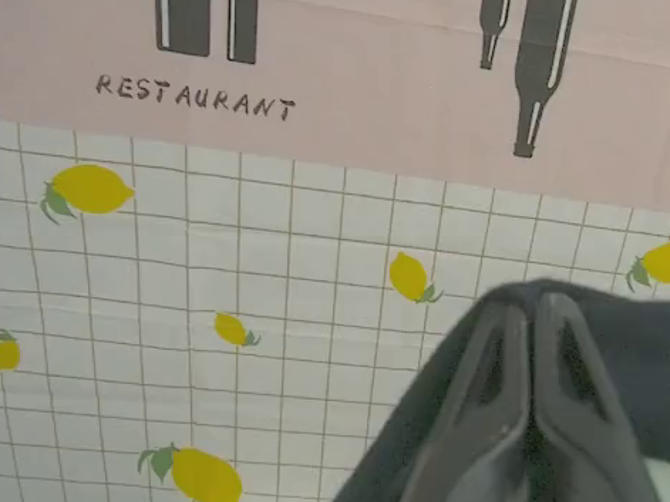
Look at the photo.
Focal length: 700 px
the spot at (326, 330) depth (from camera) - 0.779 metres
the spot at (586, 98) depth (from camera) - 0.645 metres
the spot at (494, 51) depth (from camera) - 0.639 metres
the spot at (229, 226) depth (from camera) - 0.740 metres
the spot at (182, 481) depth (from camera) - 0.889 metres
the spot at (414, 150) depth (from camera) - 0.686 metres
